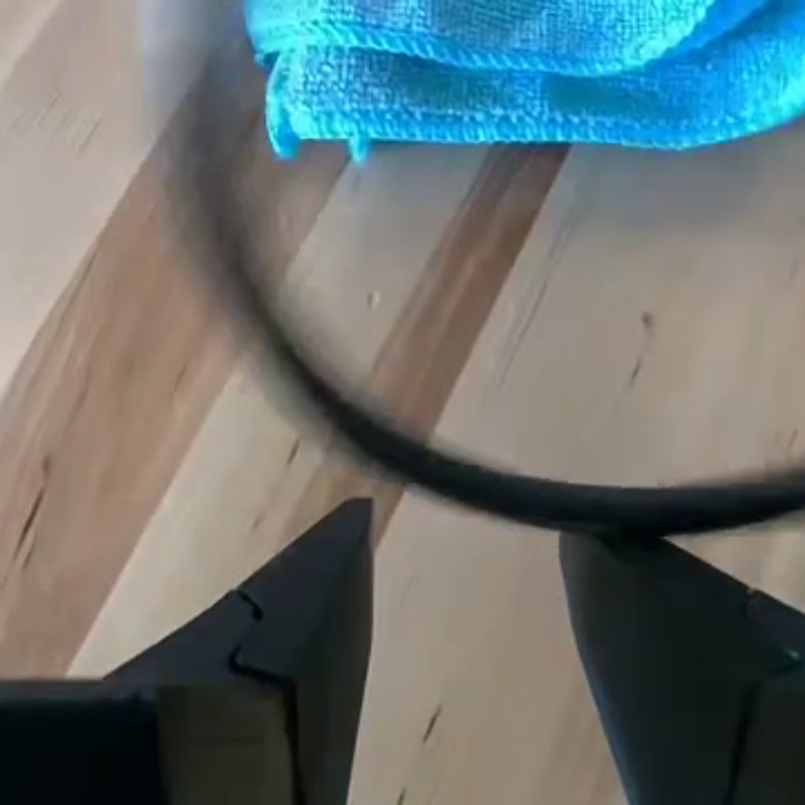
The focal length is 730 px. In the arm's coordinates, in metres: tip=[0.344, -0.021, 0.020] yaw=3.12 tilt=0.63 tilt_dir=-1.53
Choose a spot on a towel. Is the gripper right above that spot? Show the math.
Towel: pixel (542, 57)
Where the gripper would land: (473, 554)
Offset right in the picture ≈ 0.015 m
Offset up in the picture ≈ 0.096 m
Picture right, in the arm's axes = (cos(yaw), sin(yaw)) = (cos(3.12), sin(3.12)) = (-1.000, 0.022)
Picture up, in the arm's axes = (-sin(yaw), cos(yaw)) = (-0.022, -1.000)
Move = offset right * picture right + offset up * picture up = 0.015 * (-1.000, 0.022) + 0.096 * (-0.022, -1.000) = (-0.017, -0.096) m
Target = tip + move = (0.344, -0.021) + (-0.017, -0.096) = (0.327, -0.117) m
Distance to move = sqrt((-0.017)^2 + (-0.096)^2) = 0.097 m
Lined up (within 0.02 m)? 0.097 >= 0.02, so no
